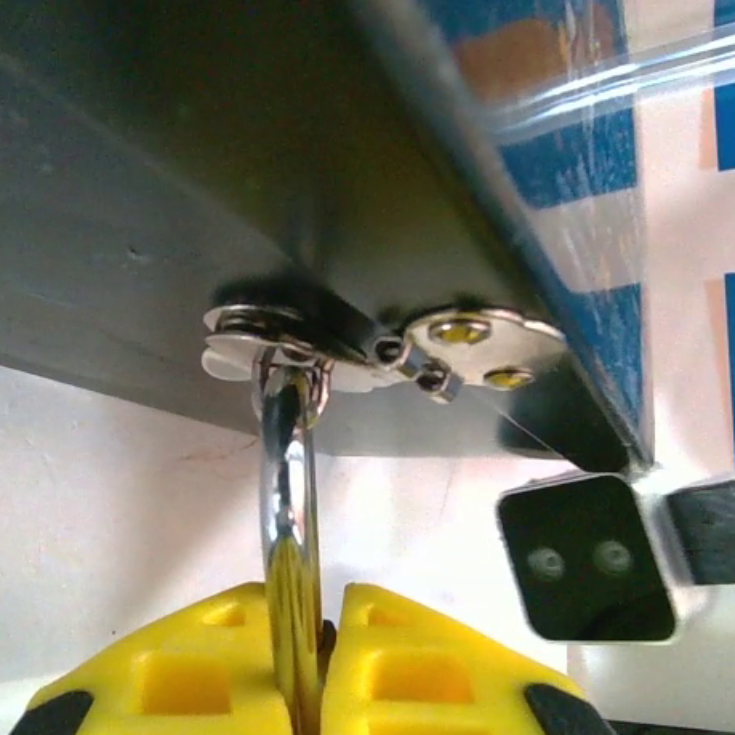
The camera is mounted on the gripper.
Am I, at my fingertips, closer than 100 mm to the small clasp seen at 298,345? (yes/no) yes
